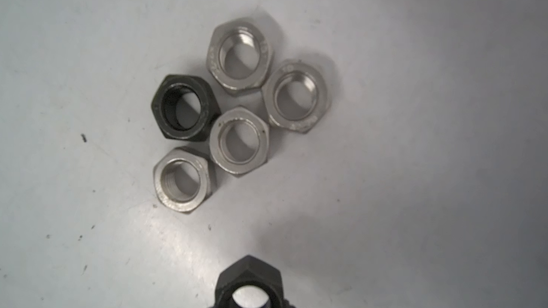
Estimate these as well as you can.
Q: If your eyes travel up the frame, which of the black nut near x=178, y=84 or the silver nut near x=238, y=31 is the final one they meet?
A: the silver nut
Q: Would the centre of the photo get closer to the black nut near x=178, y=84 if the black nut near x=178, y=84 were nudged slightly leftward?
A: no
